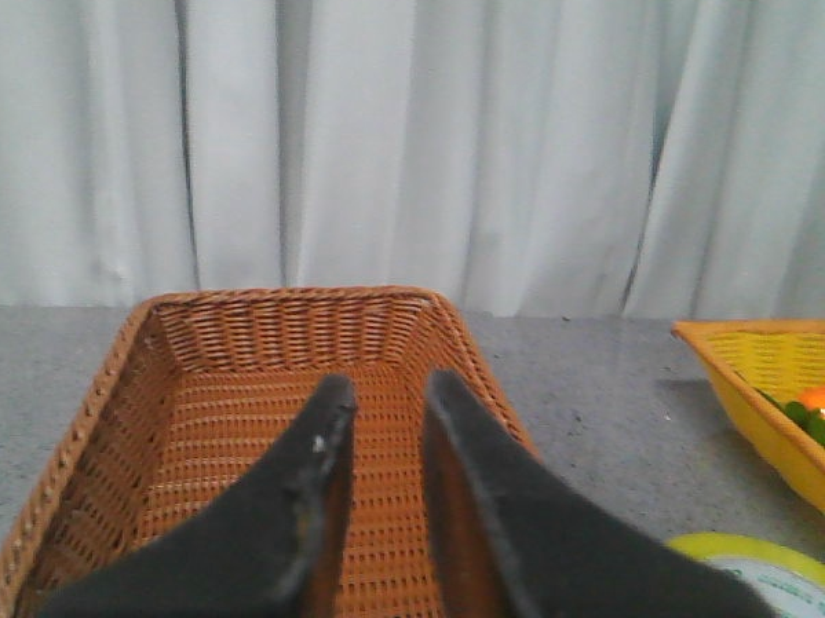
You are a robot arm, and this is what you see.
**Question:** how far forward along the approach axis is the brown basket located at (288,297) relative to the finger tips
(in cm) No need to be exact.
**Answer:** 40 cm

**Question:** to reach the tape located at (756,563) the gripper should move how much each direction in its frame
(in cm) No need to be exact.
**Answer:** 18 cm to the right, then 17 cm down, then 15 cm forward

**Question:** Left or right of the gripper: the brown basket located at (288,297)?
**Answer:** Left

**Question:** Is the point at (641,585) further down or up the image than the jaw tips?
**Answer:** Down

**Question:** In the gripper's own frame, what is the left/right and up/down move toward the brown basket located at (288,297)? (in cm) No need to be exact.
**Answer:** 7 cm to the left, then 15 cm down

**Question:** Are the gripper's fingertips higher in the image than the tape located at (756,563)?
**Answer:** Yes

